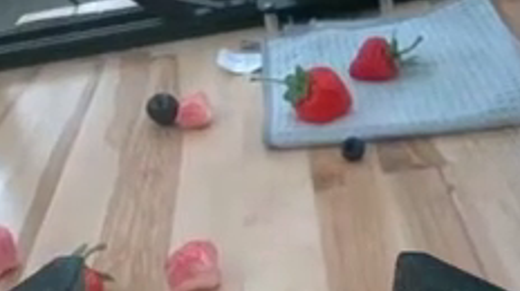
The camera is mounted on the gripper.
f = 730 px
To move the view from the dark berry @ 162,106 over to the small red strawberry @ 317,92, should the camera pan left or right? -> right
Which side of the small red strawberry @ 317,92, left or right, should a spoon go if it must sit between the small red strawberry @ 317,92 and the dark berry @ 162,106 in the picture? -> left
